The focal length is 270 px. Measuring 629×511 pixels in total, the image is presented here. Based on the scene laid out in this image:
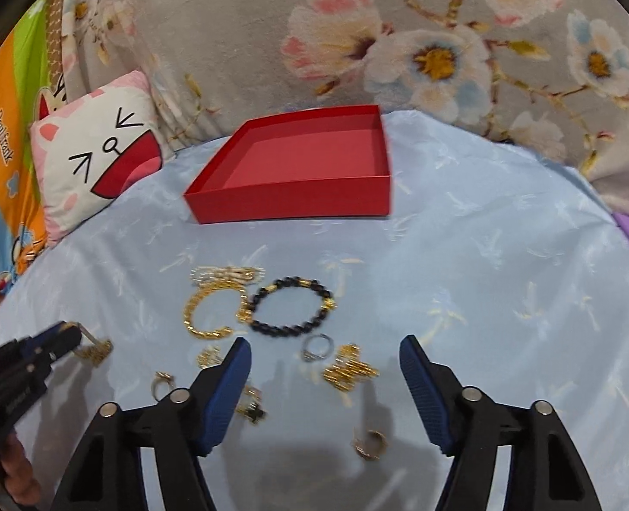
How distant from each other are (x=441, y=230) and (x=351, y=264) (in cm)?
10.5

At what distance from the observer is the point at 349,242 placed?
0.26 metres

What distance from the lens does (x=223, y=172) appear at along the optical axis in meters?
0.38

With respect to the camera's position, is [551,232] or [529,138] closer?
[551,232]

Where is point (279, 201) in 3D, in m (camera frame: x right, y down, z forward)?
(-0.038, -0.058, 0.282)

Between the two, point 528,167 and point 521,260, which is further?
point 528,167

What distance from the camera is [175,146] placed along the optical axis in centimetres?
59.4

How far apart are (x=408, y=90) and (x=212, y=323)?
0.45 m

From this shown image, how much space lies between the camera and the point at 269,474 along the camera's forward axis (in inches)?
4.47

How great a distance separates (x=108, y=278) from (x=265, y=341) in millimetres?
240

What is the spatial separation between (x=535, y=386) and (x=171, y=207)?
0.48m

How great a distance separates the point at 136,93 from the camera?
1.493 feet

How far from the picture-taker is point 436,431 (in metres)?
0.06

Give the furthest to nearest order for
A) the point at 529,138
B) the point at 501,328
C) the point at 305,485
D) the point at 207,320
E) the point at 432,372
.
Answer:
the point at 529,138, the point at 207,320, the point at 501,328, the point at 305,485, the point at 432,372

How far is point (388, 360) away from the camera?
16.3 cm

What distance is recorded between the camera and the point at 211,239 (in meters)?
0.29

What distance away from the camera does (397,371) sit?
0.16 m

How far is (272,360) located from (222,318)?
0.06 m

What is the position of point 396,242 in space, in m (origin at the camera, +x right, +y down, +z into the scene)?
(0.080, -0.014, 0.251)

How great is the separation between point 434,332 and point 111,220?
52.9 cm

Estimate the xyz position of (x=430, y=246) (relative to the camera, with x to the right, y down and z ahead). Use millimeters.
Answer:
(111, -10, 241)

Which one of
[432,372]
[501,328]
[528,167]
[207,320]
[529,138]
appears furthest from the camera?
[529,138]

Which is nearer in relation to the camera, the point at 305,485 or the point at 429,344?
the point at 305,485
